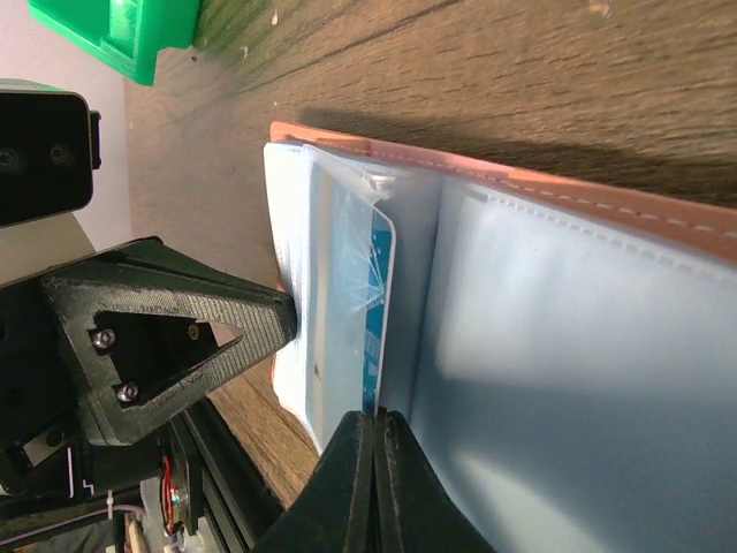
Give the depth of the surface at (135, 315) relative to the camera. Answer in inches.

About 6.4 inches.

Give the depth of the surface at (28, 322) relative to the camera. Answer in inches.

About 5.6 inches.

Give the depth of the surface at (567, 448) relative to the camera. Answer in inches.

About 2.8 inches.

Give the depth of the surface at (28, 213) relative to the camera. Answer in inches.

About 6.1 inches.

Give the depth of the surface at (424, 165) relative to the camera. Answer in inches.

About 4.0 inches.

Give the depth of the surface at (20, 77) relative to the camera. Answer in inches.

About 21.2 inches.

